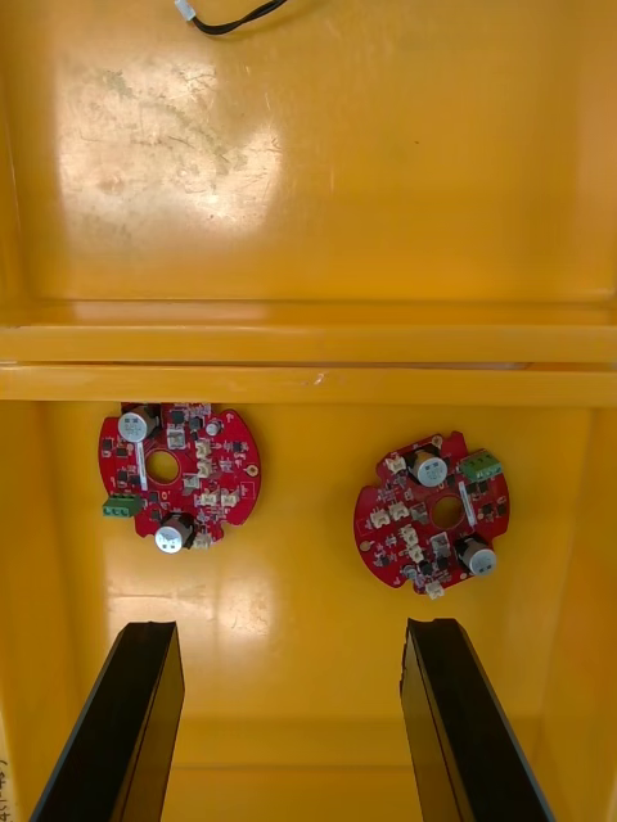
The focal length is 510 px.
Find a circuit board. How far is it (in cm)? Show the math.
Location: (399, 529)
Edges: (379, 578), (477, 451)
Apparent size = √((477 - 379)² + (578 - 451)²) = 160 px
Physical size ≈ 8.9 cm
Depth = focal length × physical size / apparent size = 510 × 8.9 / 160 = 28.4 cm
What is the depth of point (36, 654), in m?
0.274
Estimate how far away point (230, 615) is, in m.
0.305
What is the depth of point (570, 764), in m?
0.297
